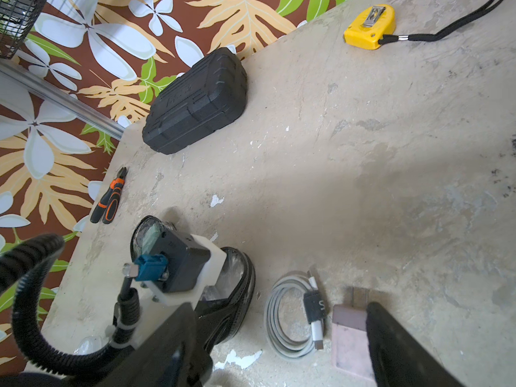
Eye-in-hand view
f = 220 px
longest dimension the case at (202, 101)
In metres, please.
0.251 metres

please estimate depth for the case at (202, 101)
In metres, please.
0.388 metres

